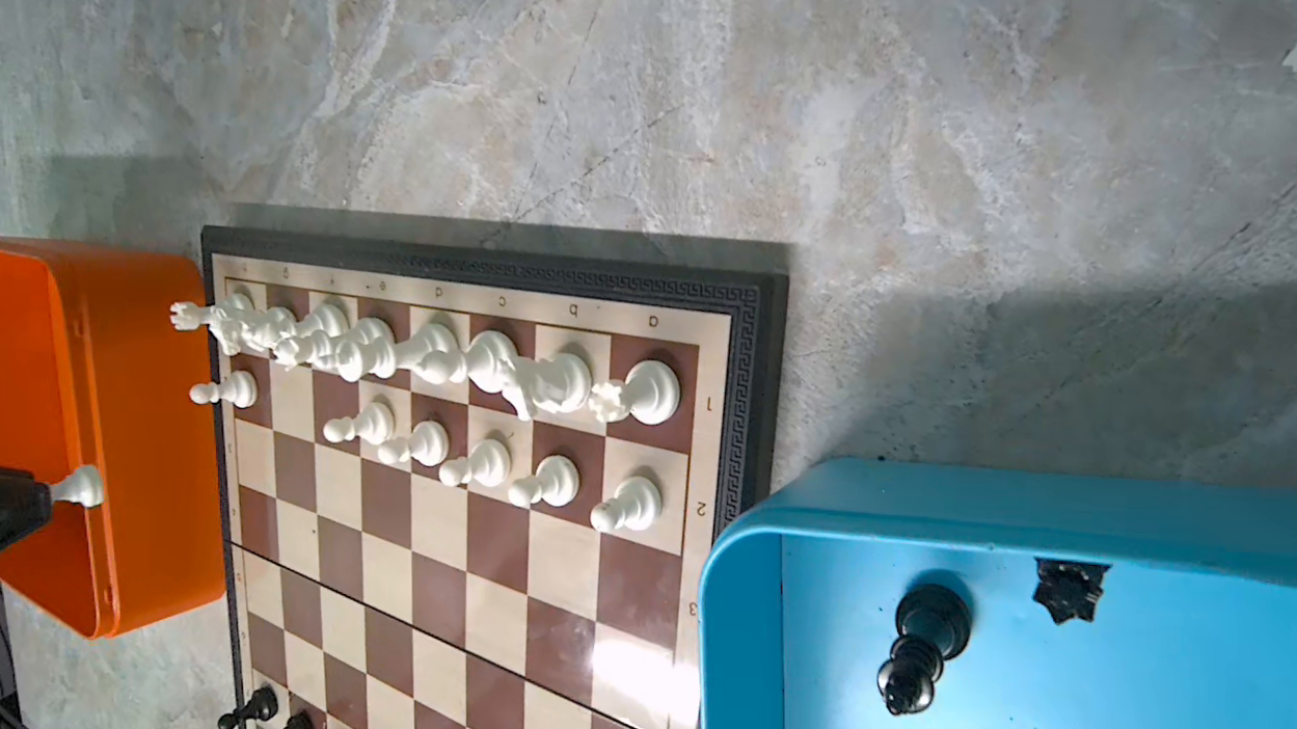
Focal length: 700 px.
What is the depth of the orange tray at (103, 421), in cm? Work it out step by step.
Physical span ~ 19.1 cm
Opposite edges: (59, 241), (94, 637)
Apparent span = sqrt((94 - 59)**2 + (637 - 241)**2) = 398 px
Depth = focal length * physical span / apparent span = 700 * 19.1 / 398 = 33.6 cm
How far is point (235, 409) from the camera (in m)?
0.34
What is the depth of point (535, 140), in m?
0.24
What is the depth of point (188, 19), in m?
0.34
